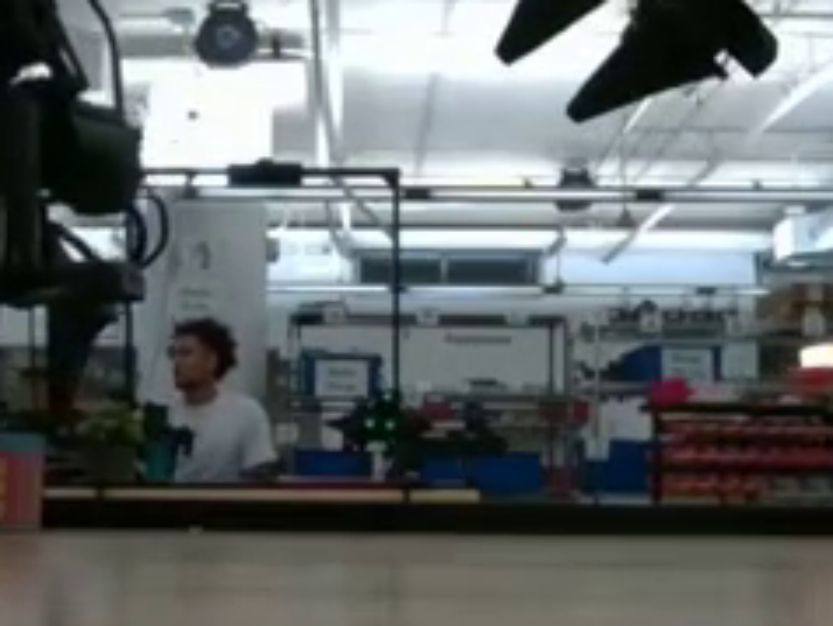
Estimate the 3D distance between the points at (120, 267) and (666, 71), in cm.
32.2
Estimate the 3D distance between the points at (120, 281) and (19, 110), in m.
0.132
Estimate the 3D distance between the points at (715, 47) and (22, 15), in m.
0.404
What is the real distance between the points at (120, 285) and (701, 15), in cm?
34.9
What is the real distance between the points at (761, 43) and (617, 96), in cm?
7.3
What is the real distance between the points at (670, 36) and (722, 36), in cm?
3.2
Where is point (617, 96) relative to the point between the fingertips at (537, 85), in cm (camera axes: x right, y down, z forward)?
4.3, 0.3, 1.1
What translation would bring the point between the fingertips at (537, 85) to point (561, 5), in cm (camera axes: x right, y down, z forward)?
0.1, -2.2, -6.0
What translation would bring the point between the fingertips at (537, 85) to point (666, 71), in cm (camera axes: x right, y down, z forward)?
6.5, -0.7, 0.0
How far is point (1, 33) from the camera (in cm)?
68.7
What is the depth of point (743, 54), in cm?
57.0
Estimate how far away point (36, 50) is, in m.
0.704
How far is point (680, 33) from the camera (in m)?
0.574
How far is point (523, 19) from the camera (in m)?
0.530
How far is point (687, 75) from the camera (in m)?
0.574
